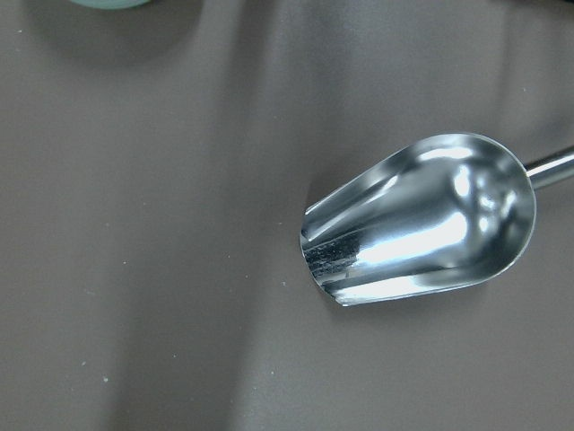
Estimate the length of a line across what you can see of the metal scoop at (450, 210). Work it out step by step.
Real size ~ 15.0 cm
Endpoints: (300, 241), (535, 194)
Size in the image = sqrt((535 - 300)**2 + (241 - 194)**2) = 240 px
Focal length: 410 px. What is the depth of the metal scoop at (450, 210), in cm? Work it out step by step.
Depth = focal length * real size / size in the image = 410 * 15.0 / 240 = 25.6 cm
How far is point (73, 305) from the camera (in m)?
0.295
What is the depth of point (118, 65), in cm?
30.3
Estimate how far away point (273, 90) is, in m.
0.302
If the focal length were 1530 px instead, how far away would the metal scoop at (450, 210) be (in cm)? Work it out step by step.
Depth = focal length * real size / size in the image = 1530 * 15.0 / 240 = 95.6 cm
